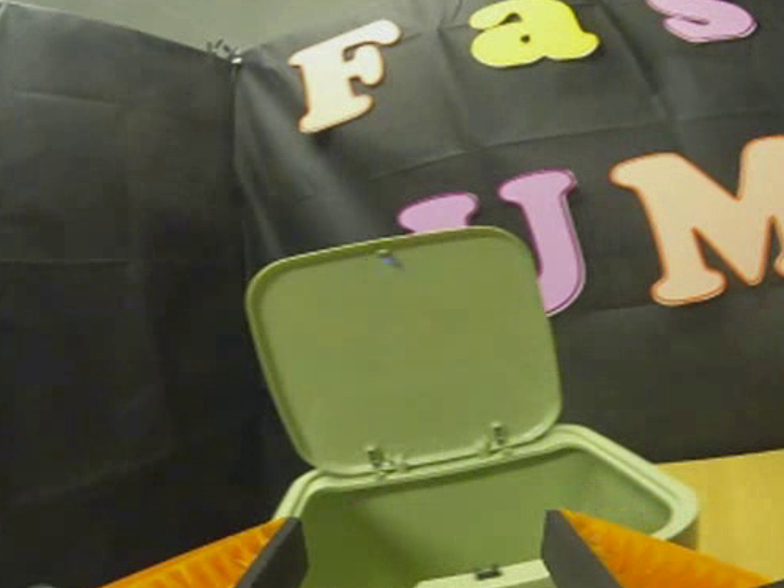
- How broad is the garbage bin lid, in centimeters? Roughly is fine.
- 21 centimeters
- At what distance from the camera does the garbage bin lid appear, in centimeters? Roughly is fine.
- 36 centimeters
